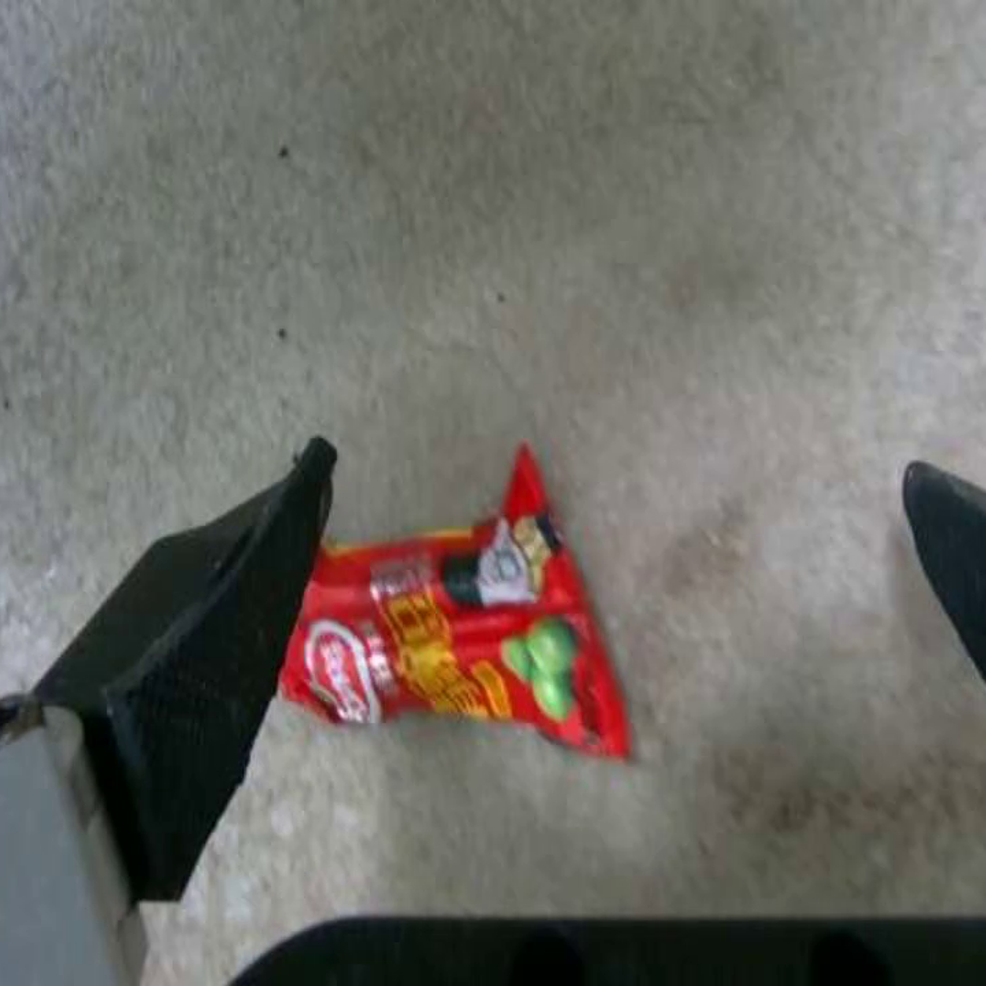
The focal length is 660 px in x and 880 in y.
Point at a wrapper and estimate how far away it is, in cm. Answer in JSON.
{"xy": [458, 642], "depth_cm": 14.8}
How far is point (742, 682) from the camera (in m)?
0.155
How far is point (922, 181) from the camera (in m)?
0.168
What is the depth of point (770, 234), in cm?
17.1
